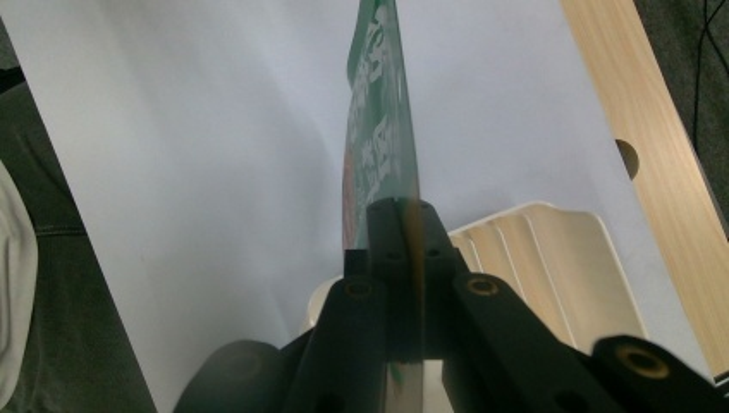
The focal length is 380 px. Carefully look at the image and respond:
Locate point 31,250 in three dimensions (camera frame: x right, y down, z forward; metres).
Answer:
(-0.375, 0.050, 0.419)

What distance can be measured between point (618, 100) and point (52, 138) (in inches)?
21.77

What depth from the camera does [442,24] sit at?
0.355 m

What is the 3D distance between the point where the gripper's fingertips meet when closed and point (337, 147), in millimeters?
246

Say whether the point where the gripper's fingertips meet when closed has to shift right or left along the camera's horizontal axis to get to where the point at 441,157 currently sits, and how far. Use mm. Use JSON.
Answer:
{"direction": "right", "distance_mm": 64}

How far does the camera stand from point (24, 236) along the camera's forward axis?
0.417 m

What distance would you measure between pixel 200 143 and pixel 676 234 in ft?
1.614

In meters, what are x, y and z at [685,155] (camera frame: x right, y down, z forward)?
(0.345, -0.054, 0.398)

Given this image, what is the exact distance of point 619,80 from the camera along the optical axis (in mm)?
392

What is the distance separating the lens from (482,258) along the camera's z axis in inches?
12.67

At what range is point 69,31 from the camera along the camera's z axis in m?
0.335

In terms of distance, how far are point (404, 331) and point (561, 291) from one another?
288 mm

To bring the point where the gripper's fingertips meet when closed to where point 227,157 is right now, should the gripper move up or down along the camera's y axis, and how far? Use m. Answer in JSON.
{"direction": "up", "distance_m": 0.051}

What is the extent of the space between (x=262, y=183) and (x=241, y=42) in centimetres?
13.2

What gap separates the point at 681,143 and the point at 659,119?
0.036 m

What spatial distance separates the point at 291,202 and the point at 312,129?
6.9 centimetres

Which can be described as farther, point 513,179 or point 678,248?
point 678,248

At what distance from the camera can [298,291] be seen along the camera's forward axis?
0.343 meters

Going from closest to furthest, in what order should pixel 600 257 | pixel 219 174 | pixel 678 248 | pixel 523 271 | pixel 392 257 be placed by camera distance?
pixel 392 257, pixel 600 257, pixel 523 271, pixel 219 174, pixel 678 248

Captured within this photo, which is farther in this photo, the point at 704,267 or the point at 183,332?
the point at 704,267

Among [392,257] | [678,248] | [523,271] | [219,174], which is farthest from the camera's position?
[678,248]

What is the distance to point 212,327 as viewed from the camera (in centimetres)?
33.9

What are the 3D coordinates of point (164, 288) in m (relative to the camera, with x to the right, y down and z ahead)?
(-0.181, 0.075, 0.337)

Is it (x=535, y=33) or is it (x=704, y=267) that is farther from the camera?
(x=704, y=267)

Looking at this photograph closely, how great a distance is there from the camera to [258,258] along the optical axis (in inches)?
13.45

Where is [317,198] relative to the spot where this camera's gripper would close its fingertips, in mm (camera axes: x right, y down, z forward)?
(-52, -13, 233)

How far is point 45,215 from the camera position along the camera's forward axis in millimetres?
437
